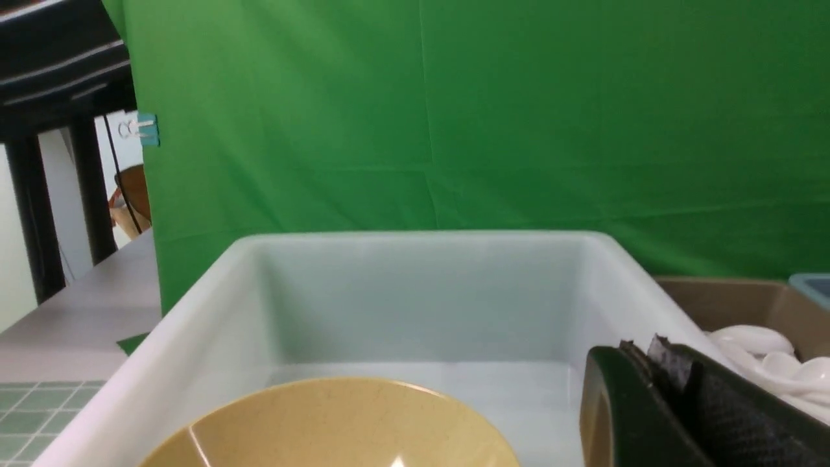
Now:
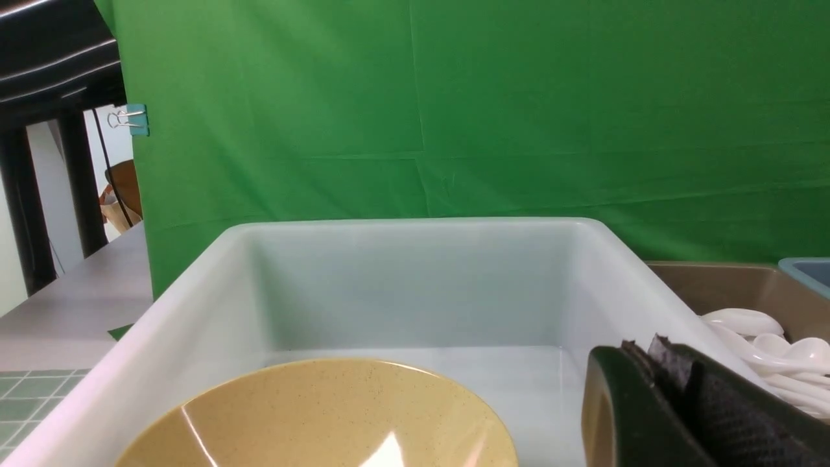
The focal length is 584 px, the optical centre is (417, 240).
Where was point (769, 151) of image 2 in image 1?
[780, 166]
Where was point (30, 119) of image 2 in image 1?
[42, 127]
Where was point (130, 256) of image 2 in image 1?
[139, 264]
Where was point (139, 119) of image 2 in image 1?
[149, 130]
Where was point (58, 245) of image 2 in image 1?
[68, 251]
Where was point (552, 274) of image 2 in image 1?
[561, 288]
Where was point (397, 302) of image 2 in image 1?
[405, 315]
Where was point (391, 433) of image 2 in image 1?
[399, 455]
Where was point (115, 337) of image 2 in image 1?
[124, 350]
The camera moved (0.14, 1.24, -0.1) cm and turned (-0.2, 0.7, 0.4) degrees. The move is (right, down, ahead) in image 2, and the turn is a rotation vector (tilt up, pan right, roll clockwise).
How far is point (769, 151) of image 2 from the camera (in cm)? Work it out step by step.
Match in image 1: (780, 166)
Lens distortion: small
Corrected for the turn = (780, 166) rotated by (0.2, -0.7, -0.4) degrees = (770, 162)
Shift in y = 162 − 151 = 11 px
Pixels from centre = 162 − 240 = -78 px
Depth = (focal length × move down − pixels from centre × move ahead) ÷ shift = (584 × 1.24 − (-78) × (-0.1)) ÷ 11 = (724.16 − 7.8) ÷ 11 = 716.36 ÷ 11 = 65.1 cm
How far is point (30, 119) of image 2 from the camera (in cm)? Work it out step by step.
Match in image 1: (42, 127)
Lens distortion: small
Corrected for the turn = (42, 127) rotated by (0.2, -0.7, -0.4) degrees = (31, 127)
Shift in y = 127 − 119 = 8 px, too small to triangulate
Estimated depth ≈ 97.7 cm
